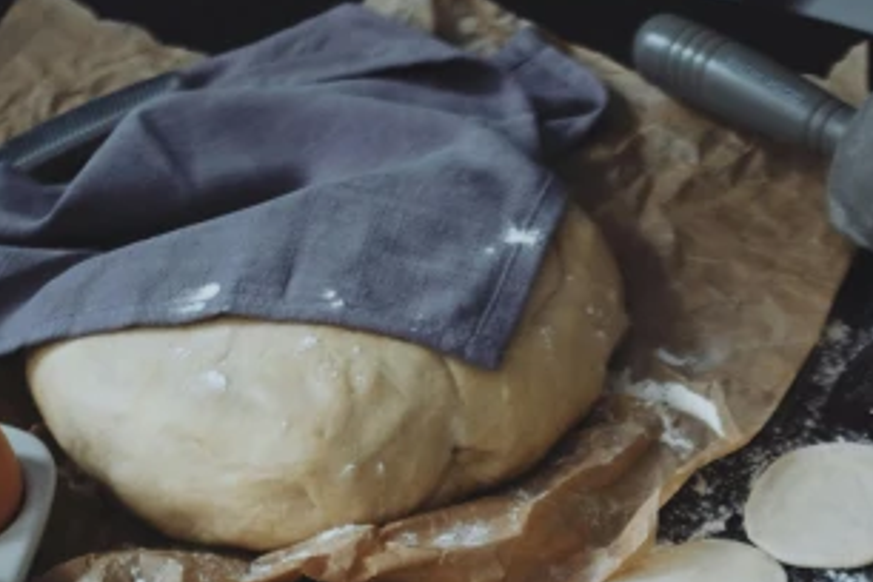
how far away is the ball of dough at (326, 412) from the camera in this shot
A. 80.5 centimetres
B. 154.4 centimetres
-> A
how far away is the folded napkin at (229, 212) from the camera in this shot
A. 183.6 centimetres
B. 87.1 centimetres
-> B
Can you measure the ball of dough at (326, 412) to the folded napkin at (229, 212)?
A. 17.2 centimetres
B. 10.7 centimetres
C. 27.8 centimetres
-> B
